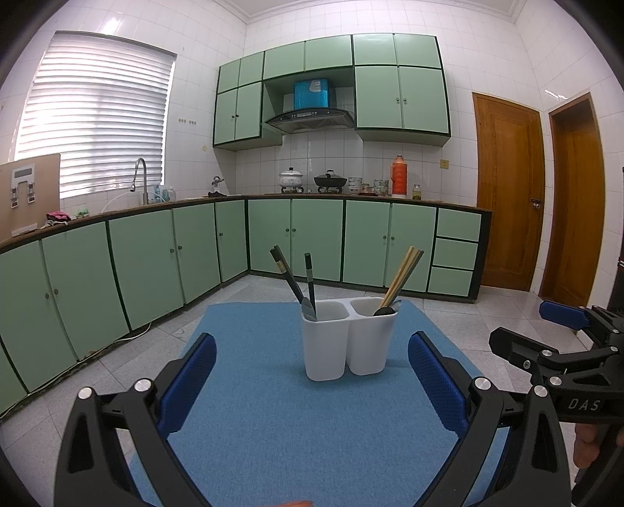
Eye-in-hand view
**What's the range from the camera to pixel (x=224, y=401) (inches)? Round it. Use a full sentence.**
Pixel (x=224, y=401) is at a depth of 12 inches.

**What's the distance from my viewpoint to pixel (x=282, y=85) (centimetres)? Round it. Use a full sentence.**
The distance between the lens and pixel (x=282, y=85) is 193 centimetres.

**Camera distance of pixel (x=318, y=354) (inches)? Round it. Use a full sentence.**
From where the picture was taken, pixel (x=318, y=354) is about 14 inches away.

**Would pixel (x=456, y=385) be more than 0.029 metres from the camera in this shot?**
Yes

